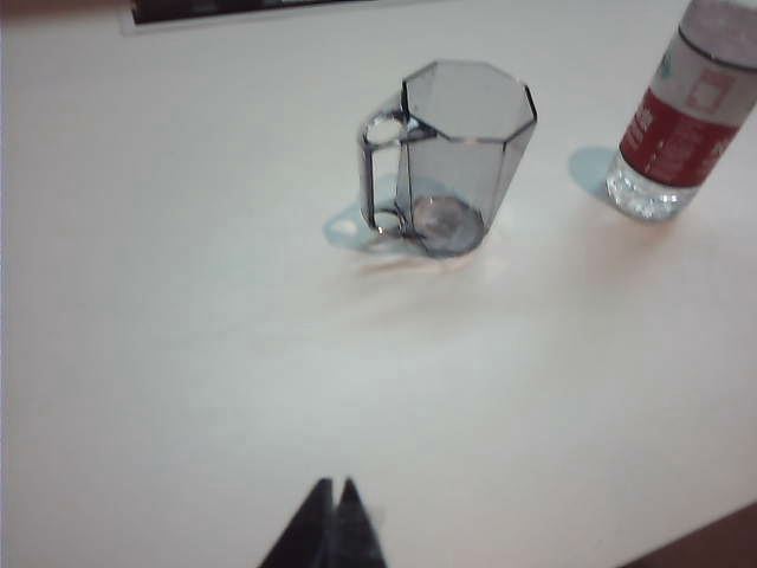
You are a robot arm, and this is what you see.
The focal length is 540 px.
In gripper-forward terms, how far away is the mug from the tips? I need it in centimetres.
23.8

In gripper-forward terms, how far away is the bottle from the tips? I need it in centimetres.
29.3

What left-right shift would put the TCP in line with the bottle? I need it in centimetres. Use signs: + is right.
19.8

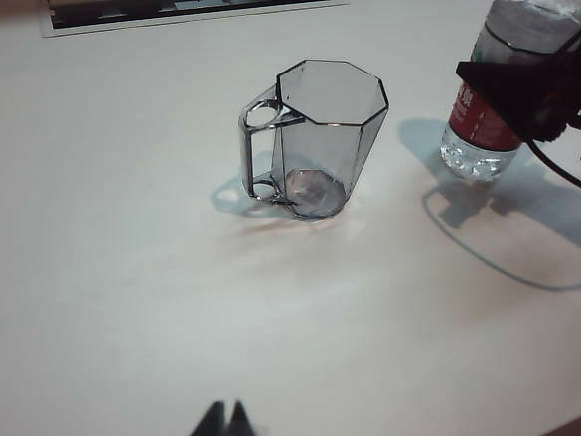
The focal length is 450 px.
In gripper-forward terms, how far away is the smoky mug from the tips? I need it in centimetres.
23.9

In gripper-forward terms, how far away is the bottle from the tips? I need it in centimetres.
31.1

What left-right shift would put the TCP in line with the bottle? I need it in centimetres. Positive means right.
17.5

